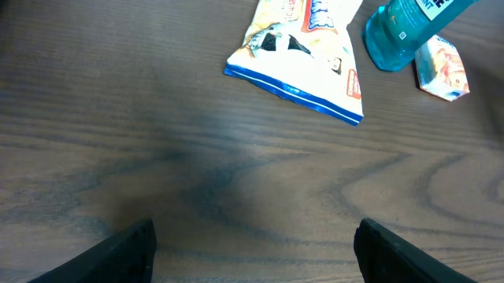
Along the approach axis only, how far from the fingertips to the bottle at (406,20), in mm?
216mm ahead.

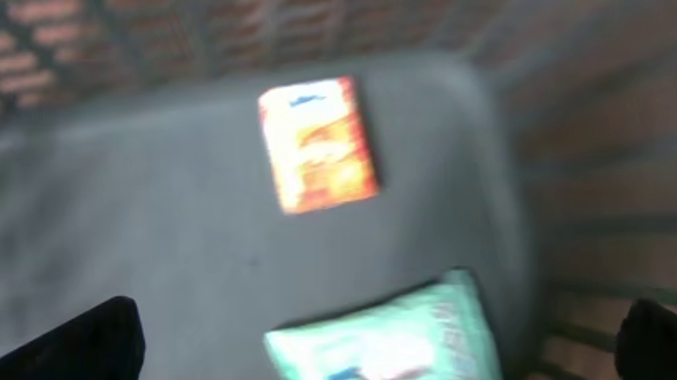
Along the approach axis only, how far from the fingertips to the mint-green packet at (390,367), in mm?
144mm ahead.

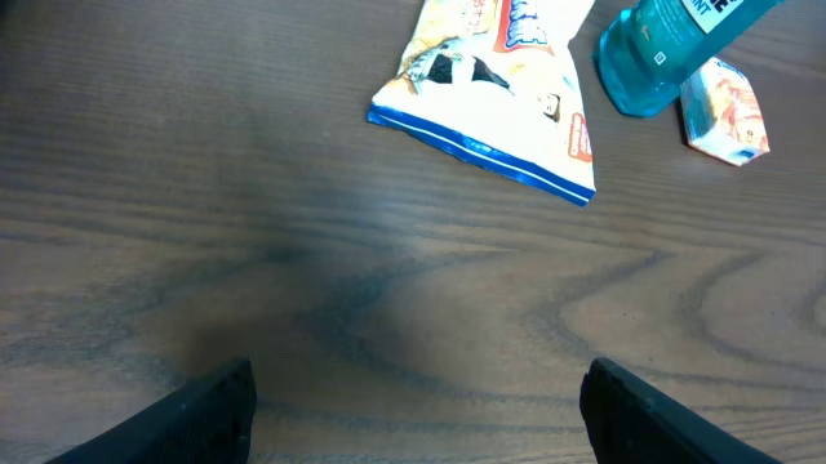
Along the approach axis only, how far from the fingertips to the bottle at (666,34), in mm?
216mm ahead.

